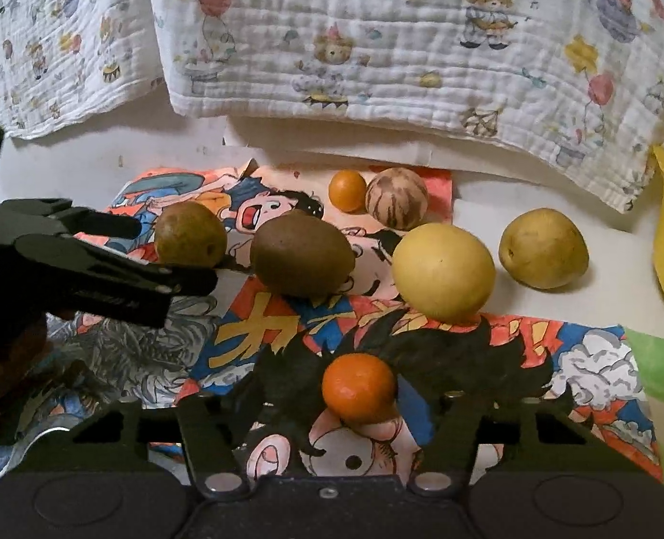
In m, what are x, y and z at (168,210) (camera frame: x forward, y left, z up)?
(0.234, 0.116, 0.043)

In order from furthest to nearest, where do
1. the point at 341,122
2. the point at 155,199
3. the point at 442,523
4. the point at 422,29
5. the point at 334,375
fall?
the point at 155,199, the point at 341,122, the point at 422,29, the point at 334,375, the point at 442,523

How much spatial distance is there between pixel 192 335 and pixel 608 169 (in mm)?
344

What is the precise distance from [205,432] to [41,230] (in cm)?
16.0

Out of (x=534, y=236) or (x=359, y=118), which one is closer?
(x=534, y=236)

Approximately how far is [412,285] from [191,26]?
0.833 feet

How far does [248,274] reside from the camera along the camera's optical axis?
24.8cm

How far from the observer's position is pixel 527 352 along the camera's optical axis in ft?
0.588

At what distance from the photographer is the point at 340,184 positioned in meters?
0.296

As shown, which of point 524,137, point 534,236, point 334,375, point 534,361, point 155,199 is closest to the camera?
point 334,375

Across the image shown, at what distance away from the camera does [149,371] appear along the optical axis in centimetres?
18.6

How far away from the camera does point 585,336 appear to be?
183mm

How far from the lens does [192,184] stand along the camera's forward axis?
367 millimetres

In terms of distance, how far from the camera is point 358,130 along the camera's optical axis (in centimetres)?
29.3

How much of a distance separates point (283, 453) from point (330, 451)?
0.072 feet

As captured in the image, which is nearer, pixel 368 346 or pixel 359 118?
pixel 368 346

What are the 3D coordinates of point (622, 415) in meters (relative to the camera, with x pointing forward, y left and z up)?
(0.134, -0.159, -0.076)

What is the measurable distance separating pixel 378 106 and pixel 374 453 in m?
0.247

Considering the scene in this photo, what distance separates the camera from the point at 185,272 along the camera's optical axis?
19.9cm

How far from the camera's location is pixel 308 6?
222 mm

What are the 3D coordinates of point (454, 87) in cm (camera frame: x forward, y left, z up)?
(23.9, -9.4, 14.2)

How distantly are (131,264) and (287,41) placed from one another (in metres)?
0.207

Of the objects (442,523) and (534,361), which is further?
(534,361)
